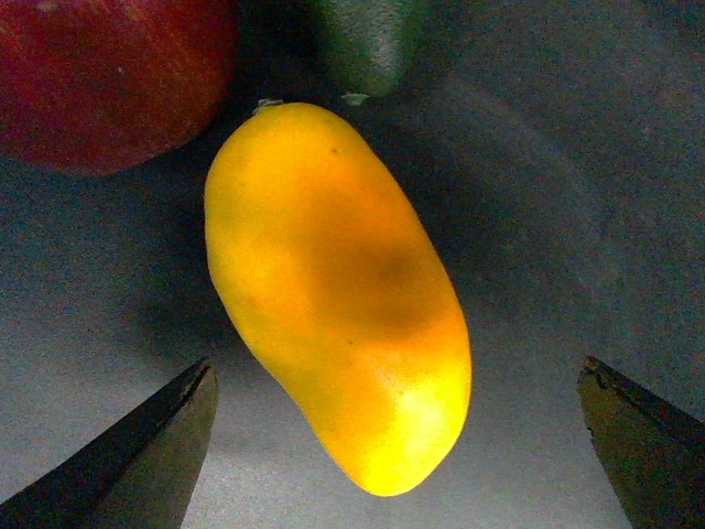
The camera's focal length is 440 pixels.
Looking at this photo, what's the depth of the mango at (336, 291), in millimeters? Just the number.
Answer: 102
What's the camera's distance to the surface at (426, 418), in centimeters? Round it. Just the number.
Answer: 11
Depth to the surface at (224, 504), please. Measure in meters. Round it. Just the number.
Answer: 0.14
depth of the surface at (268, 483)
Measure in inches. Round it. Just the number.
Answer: 6
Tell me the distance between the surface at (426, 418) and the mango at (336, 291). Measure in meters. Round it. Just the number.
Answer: 0.04
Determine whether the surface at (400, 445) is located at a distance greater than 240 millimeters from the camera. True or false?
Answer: false
